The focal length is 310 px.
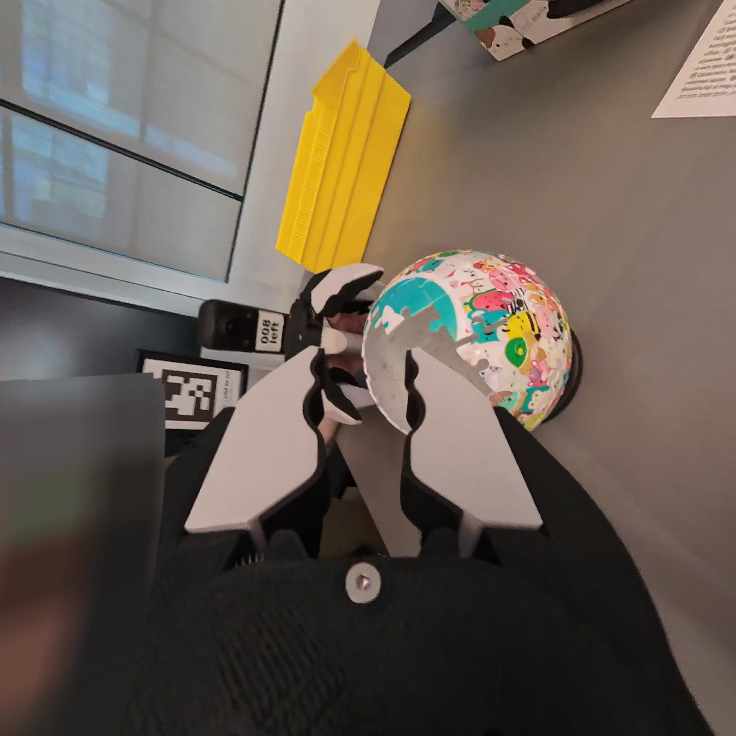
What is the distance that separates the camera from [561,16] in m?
0.238

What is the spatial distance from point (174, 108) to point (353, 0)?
4.945ft

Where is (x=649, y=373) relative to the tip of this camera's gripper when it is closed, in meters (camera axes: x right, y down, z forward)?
(0.160, 0.010, 0.029)

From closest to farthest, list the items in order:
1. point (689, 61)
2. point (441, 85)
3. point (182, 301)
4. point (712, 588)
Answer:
point (712, 588), point (689, 61), point (441, 85), point (182, 301)

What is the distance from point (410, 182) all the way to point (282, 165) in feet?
8.622

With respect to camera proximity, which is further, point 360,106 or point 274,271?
point 274,271

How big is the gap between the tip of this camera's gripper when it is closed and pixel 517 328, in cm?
7.2

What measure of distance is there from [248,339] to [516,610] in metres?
0.293

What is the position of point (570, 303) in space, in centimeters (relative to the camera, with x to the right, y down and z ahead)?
(14.2, -4.6, 21.6)

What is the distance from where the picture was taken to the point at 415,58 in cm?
45.4

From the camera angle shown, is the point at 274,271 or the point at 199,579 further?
the point at 274,271

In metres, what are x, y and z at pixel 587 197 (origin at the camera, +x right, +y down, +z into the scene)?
(0.154, -0.120, 0.218)

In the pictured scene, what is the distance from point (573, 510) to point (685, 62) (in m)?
0.276

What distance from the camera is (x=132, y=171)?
2.230 metres

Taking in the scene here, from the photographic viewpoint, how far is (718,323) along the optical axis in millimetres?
154

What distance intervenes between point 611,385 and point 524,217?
0.510 ft

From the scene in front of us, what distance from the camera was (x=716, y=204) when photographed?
0.161 m

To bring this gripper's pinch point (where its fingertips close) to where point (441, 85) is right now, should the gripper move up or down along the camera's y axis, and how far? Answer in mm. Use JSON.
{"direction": "up", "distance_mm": 347}

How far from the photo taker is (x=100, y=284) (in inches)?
91.19

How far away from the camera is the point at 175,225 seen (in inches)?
96.74

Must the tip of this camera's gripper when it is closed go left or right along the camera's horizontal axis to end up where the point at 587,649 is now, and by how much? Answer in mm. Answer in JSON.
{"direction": "right", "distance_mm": 32}

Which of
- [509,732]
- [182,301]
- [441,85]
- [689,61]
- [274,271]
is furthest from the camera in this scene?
[274,271]

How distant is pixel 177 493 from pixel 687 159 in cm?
28.5

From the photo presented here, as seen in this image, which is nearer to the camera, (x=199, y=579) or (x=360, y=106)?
(x=199, y=579)

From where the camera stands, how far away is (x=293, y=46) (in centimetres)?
222.7

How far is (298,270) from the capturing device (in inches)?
114.22

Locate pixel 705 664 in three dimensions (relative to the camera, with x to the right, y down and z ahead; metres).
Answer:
(0.155, 0.136, 0.142)
